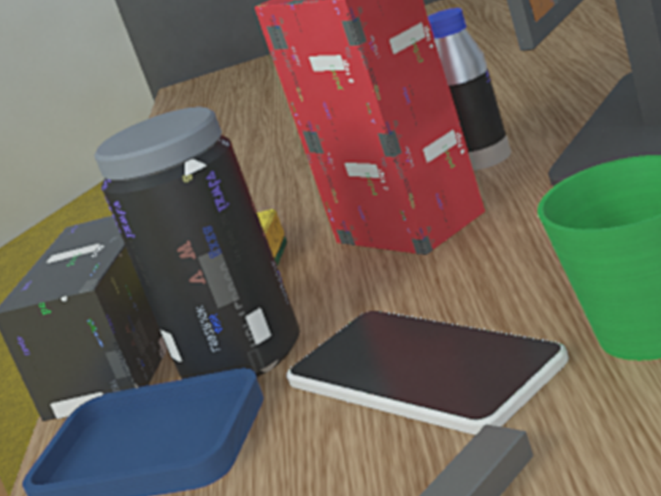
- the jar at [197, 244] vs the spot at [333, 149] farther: The spot at [333, 149].
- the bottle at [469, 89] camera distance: 33.1 in.
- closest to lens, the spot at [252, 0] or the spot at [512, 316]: The spot at [512, 316].
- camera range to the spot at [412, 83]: 28.8 in.
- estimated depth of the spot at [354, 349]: 25.6 in.
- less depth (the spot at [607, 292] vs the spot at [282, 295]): The spot at [607, 292].
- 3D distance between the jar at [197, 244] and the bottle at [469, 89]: 11.5 in.
